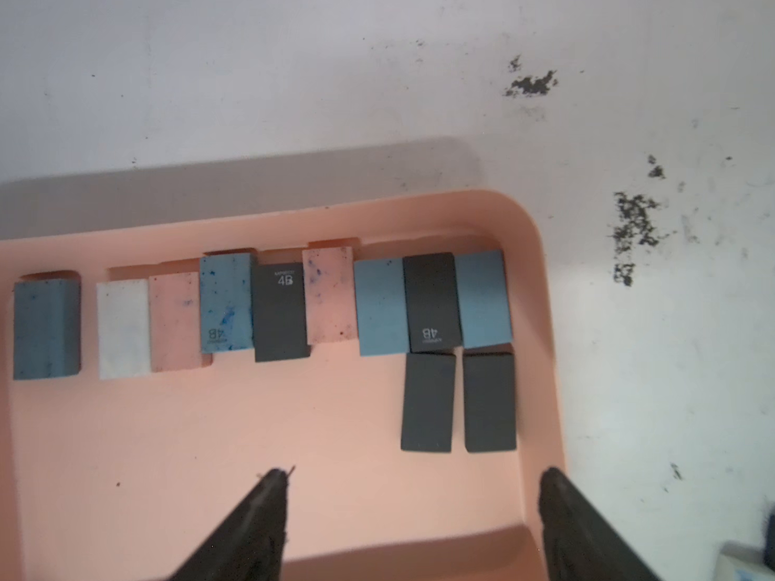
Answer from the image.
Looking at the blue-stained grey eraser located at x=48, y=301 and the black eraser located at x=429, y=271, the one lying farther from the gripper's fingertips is the blue-stained grey eraser.
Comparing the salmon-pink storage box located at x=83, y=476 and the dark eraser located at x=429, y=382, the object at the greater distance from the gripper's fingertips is the salmon-pink storage box.
